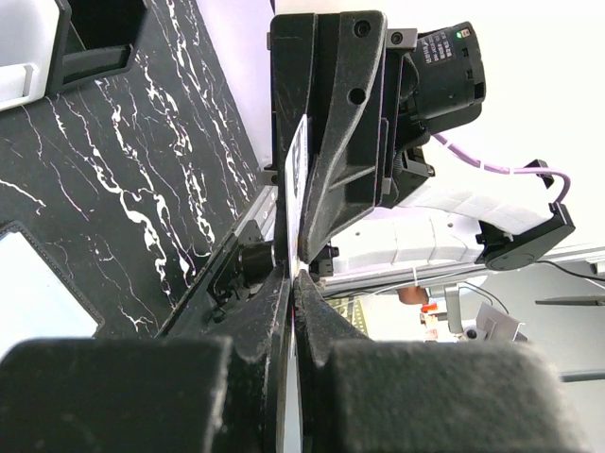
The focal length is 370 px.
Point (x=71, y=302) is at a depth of 0.271 meters.
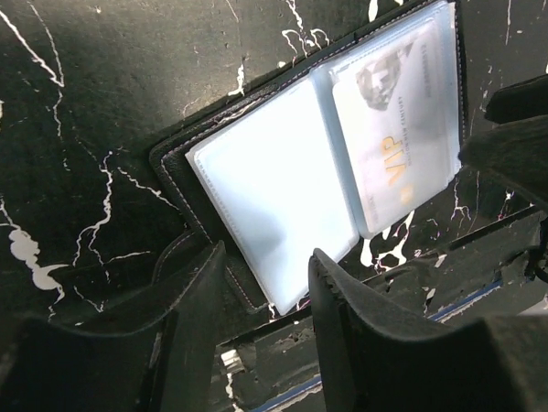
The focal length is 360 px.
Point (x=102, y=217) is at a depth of 0.138 meters.
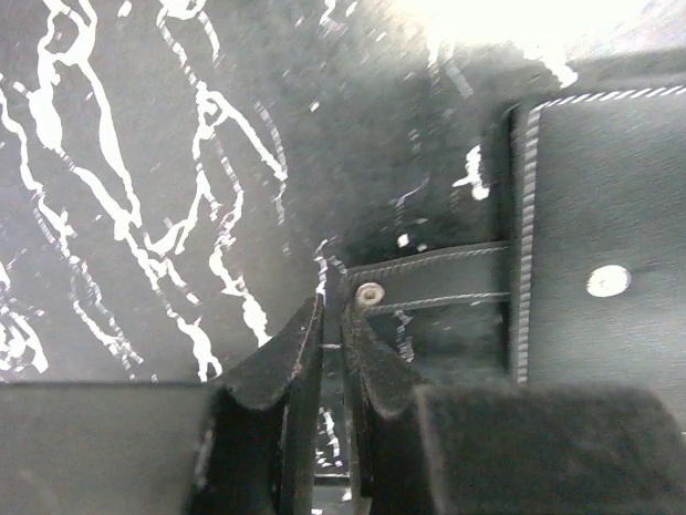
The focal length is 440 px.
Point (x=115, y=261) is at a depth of 0.185 meters.
